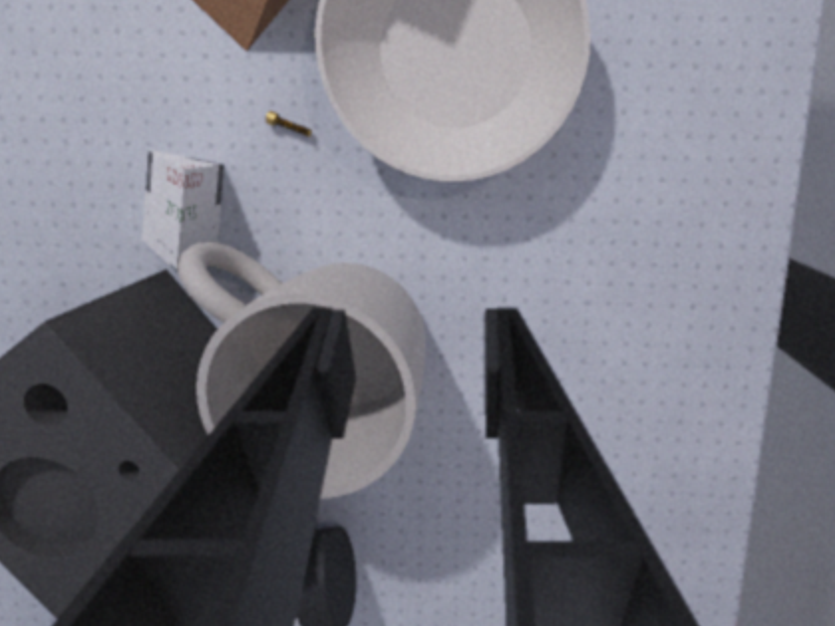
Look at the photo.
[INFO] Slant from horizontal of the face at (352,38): 49 degrees
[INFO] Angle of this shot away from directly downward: 19 degrees
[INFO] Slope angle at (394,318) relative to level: 88 degrees
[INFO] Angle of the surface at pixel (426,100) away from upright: 90 degrees
